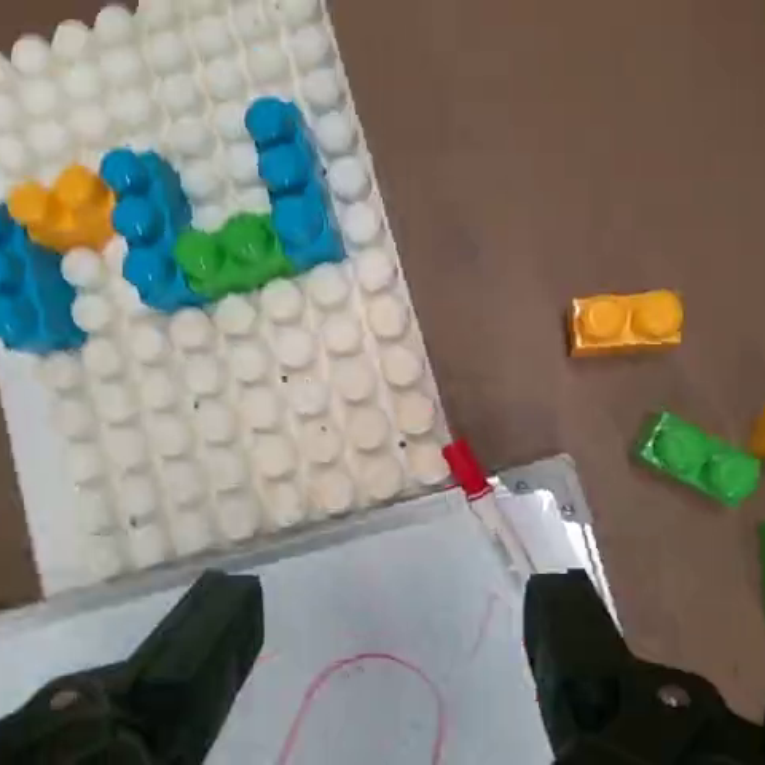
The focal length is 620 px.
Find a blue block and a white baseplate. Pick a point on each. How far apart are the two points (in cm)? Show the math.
Blue block: pixel (26, 311), depth ≈ 37.6 cm
White baseplate: pixel (270, 410), depth ≈ 38.6 cm
Offset in the image plane ≈ 16.0 cm
Depth offset = 38.6 - 37.6 = 1.0 cm
Distance = √(offset in the image plane² + depth offset²) = √(16.0² + 1.0²) = 16.0 cm
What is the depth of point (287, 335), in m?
0.388
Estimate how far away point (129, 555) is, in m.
0.394
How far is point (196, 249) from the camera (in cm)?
35.8
